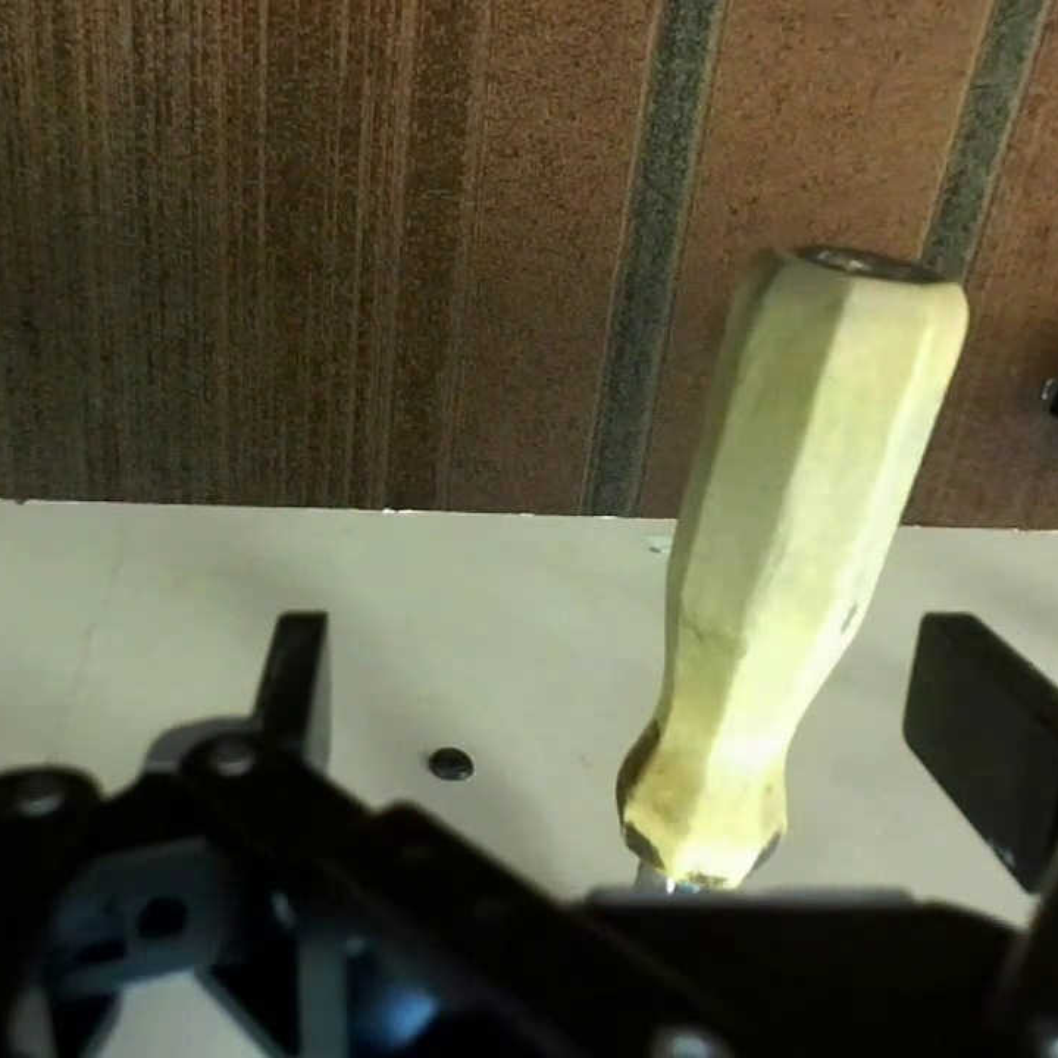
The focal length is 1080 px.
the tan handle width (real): 3.4 cm
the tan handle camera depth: 16.3 cm
